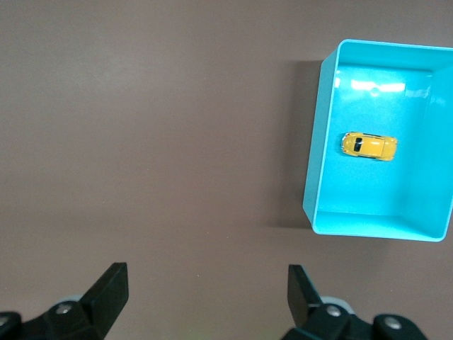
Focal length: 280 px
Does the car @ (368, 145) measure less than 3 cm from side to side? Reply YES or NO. NO
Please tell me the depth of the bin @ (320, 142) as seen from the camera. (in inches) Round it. 19 in
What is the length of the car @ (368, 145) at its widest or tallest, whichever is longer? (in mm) 101 mm
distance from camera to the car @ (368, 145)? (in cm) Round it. 52 cm
